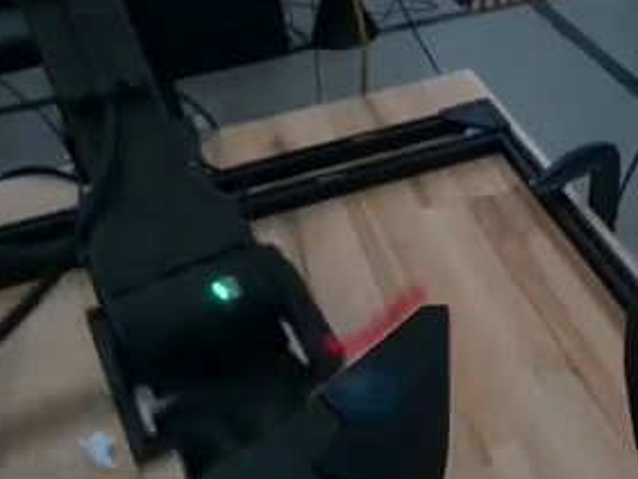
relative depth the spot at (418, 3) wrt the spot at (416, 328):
3.01 metres.
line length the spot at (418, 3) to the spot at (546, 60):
0.73 metres.
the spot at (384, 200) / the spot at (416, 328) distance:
0.66 metres.
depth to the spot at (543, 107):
2.36 metres.
